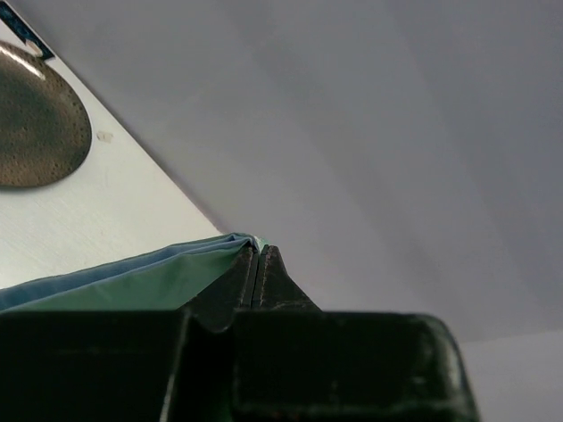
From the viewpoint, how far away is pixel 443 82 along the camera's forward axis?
0.511 meters

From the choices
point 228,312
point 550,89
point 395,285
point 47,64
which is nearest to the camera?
point 228,312

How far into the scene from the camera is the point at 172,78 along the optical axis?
1.978 ft

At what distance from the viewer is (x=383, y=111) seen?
55.8cm

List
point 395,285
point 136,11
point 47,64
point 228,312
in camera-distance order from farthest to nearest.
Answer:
point 395,285
point 47,64
point 136,11
point 228,312

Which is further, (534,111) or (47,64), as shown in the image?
(47,64)

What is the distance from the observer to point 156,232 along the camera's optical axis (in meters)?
0.662

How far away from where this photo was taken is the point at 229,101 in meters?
0.606

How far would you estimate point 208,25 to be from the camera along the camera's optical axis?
0.536 metres

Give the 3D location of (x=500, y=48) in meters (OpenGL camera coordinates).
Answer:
(0.292, 0.216, -0.469)

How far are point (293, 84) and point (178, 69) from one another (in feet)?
0.660

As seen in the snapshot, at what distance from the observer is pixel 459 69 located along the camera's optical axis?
0.495 metres

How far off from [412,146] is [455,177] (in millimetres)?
95

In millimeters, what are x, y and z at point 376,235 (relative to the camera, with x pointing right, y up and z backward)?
(194, -51, -717)

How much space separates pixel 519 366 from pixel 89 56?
1.066m

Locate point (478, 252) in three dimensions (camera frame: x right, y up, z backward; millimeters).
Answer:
(385, -82, -687)

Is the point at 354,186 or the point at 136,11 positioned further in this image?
the point at 354,186

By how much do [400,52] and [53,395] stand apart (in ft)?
1.842

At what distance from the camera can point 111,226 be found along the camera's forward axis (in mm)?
590

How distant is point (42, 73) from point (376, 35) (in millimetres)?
540

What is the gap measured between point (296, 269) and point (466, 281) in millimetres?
367

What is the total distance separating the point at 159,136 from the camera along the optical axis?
68.7cm

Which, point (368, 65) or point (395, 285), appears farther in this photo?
point (395, 285)
